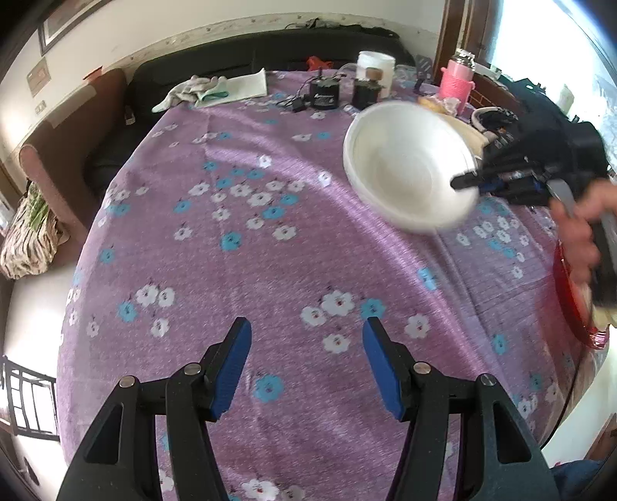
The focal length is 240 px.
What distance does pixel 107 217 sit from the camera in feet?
0.790

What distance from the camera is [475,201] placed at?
0.647 feet

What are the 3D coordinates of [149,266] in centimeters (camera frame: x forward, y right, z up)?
(20.9, -16.7, -0.7)

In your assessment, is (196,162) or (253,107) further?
(253,107)

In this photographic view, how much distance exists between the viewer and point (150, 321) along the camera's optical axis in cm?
18.0

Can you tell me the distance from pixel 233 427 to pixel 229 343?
0.342 feet

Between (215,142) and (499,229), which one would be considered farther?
(215,142)

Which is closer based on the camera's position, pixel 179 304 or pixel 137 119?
pixel 179 304

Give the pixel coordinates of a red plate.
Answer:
[571,293]

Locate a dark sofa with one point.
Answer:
[231, 58]

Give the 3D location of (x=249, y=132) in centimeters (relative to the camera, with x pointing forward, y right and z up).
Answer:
(33.9, -9.4, 20.6)

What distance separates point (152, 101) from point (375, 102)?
1.465 m

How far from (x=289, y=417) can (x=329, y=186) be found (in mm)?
230

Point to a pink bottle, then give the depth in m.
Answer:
(457,83), 0.364 m

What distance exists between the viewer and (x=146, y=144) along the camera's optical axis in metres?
0.339

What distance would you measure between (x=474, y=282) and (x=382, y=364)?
0.193 meters

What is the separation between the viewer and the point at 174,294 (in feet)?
0.643

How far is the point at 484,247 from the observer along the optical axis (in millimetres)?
232

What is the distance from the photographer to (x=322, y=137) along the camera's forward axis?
0.328m

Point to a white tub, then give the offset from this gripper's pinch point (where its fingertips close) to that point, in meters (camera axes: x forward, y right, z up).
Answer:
(375, 69), offset (0.207, 0.133, 0.404)

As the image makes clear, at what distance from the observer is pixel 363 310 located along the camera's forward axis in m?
0.194
